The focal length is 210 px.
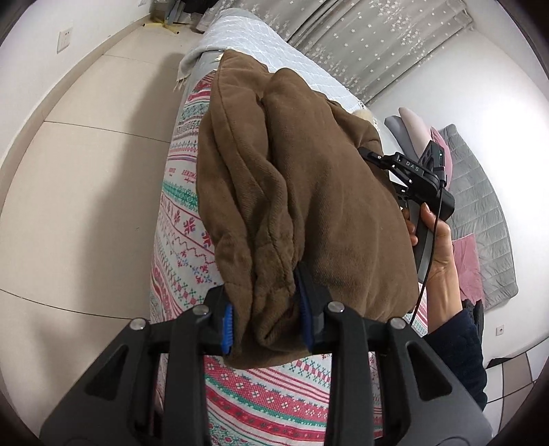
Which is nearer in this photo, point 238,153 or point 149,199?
point 238,153

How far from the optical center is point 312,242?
11.8cm

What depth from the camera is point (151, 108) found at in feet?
2.293

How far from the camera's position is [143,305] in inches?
17.53

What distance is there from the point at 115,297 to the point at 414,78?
2856 mm

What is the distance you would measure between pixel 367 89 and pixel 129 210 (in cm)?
258.4

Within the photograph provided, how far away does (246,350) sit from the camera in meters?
0.098

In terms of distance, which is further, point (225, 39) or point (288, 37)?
point (288, 37)

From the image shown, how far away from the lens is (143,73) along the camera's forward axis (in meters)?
0.747

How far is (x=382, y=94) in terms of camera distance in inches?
71.30

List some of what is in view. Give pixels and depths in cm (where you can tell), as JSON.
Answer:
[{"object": "grey quilt", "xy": [480, 220]}, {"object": "folded brown coat", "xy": [302, 192], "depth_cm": 12.3}, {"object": "patterned blanket", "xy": [185, 237]}]

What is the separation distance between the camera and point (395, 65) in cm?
157.0

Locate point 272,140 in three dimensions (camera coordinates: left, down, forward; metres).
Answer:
(-0.005, -0.049, 0.128)

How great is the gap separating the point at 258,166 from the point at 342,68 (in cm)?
230.1

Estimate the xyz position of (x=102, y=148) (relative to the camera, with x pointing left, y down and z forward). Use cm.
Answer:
(55.2, -23.3, 52.5)

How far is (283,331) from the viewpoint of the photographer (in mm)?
97

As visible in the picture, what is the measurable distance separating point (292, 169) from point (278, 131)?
0.094ft

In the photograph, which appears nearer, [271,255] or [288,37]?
[271,255]
